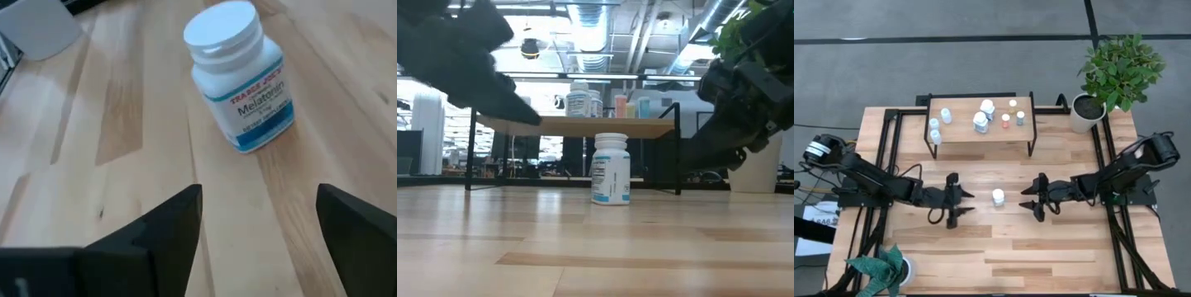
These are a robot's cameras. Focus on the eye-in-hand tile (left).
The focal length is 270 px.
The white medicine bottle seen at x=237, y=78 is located 2.6 in from the end effector's fingertips.
